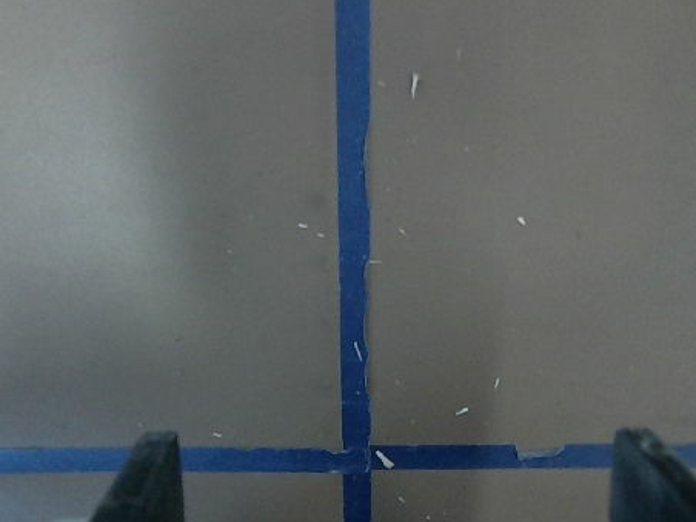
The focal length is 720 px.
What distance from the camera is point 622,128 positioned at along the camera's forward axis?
0.694 feet

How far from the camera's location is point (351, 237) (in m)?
0.22

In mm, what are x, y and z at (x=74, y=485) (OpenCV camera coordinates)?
(-96, 79, 252)

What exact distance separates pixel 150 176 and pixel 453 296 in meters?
0.10

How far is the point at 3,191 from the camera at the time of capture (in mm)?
220

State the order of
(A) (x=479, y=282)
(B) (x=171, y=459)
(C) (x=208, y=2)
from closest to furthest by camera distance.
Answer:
(B) (x=171, y=459) < (C) (x=208, y=2) < (A) (x=479, y=282)

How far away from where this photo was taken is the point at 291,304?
0.23 meters

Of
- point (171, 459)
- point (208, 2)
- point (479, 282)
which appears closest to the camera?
point (171, 459)

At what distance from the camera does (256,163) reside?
216mm

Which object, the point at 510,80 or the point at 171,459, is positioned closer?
the point at 171,459

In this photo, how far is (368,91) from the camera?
210mm

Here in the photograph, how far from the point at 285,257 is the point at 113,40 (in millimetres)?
81

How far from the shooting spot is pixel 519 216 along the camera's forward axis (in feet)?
0.72

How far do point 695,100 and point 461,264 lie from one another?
0.08 meters

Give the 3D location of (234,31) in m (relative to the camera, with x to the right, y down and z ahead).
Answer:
(-0.032, -0.065, 0.205)

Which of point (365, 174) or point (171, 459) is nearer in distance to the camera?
point (171, 459)

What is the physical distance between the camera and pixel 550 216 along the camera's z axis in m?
0.22

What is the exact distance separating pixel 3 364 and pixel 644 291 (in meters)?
0.21

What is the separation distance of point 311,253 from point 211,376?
0.179 feet

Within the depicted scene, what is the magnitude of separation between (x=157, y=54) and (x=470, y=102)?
0.300ft

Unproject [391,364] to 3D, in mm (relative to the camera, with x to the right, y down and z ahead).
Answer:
(14, 34, 236)

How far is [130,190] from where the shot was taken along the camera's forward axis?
21.9 cm

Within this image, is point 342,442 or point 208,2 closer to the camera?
point 208,2
